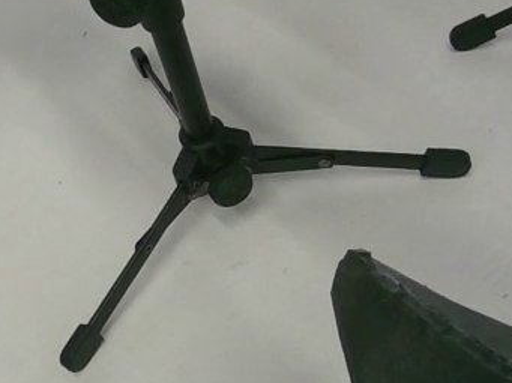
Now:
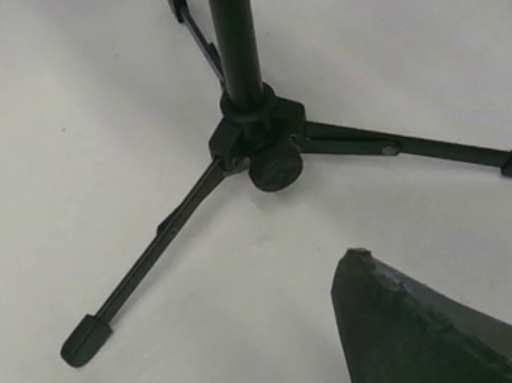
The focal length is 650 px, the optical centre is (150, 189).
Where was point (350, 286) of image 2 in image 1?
on the gripper
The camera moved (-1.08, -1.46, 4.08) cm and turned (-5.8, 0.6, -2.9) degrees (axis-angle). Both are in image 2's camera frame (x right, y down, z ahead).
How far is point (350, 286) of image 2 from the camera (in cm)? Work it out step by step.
In image 1: it moves with the camera, so can't triangulate
Depth ~ 13.8 cm
